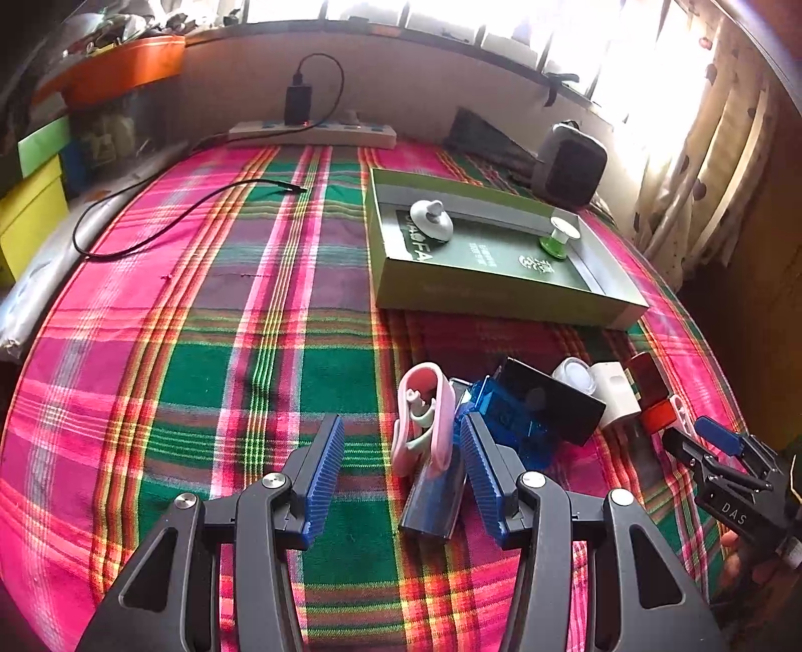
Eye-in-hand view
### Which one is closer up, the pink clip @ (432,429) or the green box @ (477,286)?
pink clip

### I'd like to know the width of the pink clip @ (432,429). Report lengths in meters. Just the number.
0.022

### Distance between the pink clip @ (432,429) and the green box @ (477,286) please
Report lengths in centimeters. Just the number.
9.2

